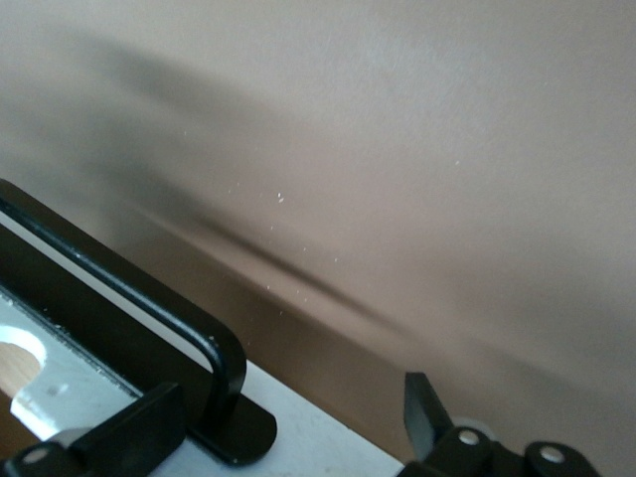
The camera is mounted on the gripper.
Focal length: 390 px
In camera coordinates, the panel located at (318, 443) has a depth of 169 mm.
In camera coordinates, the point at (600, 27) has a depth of 199 mm.
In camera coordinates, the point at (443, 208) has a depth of 244 mm.
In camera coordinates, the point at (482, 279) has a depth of 243 mm.
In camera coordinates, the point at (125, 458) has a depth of 90 mm.
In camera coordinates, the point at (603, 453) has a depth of 235 mm.
